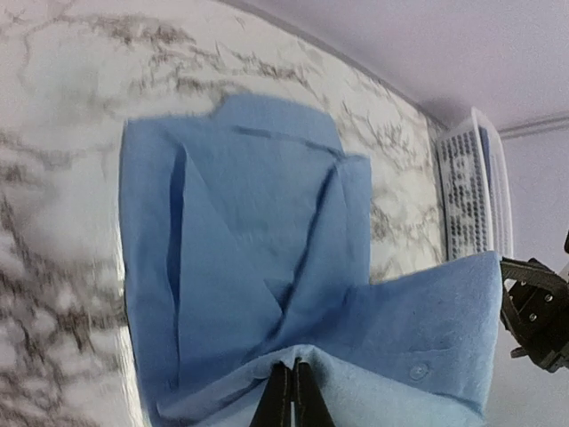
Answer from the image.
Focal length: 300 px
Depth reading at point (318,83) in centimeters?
34.2 cm.
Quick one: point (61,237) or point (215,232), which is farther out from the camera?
Point (215,232).
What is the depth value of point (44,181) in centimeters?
16.0 cm.
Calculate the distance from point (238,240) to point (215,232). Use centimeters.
2.4 cm.
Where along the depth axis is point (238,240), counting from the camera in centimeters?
24.6 cm.
